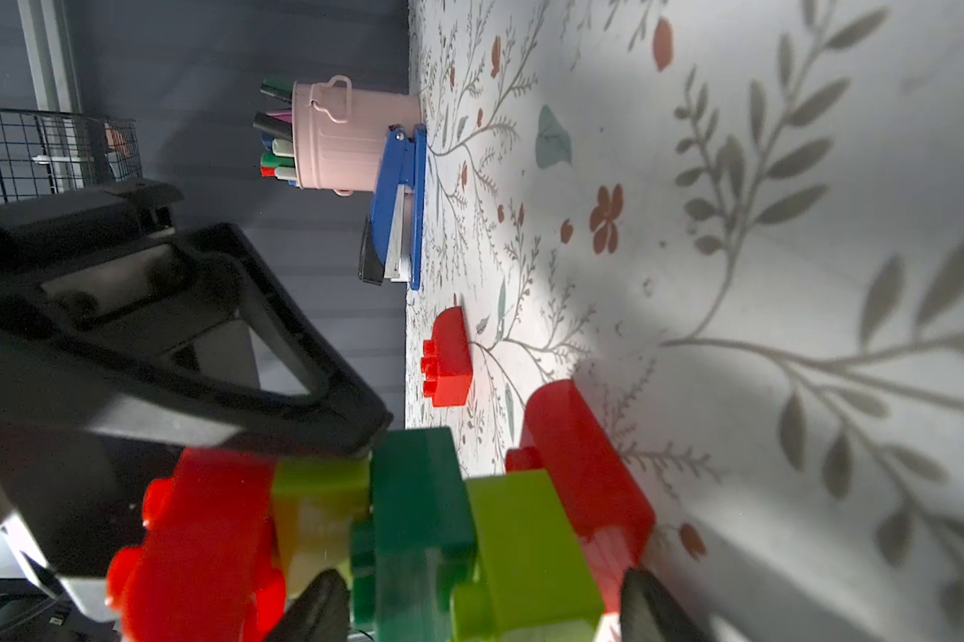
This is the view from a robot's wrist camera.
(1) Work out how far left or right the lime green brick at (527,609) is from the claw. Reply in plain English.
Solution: Roughly 6 mm to the right for the lime green brick at (527,609).
